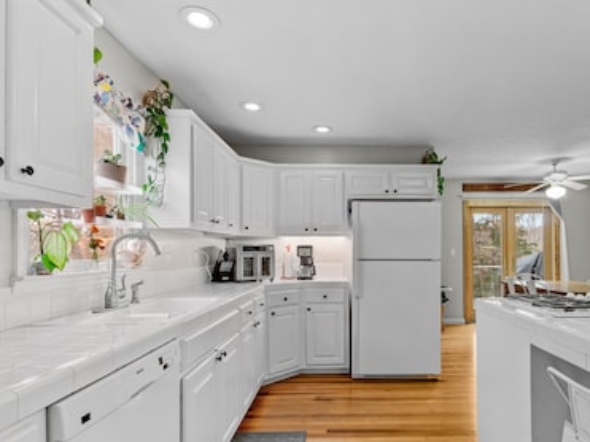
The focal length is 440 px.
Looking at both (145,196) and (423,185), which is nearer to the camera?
(145,196)

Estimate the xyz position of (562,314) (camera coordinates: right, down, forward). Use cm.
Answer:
(106, 37, 160)

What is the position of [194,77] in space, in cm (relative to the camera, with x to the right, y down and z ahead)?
(-64, -95, 309)

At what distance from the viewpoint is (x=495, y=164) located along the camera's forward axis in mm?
5779

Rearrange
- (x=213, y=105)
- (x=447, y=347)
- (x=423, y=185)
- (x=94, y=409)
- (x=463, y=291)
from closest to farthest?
(x=94, y=409) < (x=213, y=105) < (x=423, y=185) < (x=447, y=347) < (x=463, y=291)

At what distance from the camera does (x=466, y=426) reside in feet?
9.30

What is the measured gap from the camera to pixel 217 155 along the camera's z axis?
139 inches

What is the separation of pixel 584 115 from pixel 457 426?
9.25 feet

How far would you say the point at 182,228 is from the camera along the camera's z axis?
9.73 feet

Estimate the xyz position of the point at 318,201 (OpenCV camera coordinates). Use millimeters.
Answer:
(273, -198, 4547)

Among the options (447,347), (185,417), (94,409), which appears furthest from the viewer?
(447,347)

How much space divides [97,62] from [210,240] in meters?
2.12

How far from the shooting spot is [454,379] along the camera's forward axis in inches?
155

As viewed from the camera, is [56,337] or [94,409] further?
[56,337]

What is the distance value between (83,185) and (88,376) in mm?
812

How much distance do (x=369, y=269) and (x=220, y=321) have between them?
81.0 inches

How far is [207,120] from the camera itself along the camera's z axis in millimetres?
4118

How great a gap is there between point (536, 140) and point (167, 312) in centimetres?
412

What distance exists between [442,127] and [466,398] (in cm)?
244

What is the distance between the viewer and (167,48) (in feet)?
8.80

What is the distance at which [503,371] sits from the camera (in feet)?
6.46

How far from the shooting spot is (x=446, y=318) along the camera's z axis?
6792 millimetres

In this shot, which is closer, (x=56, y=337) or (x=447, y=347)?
(x=56, y=337)
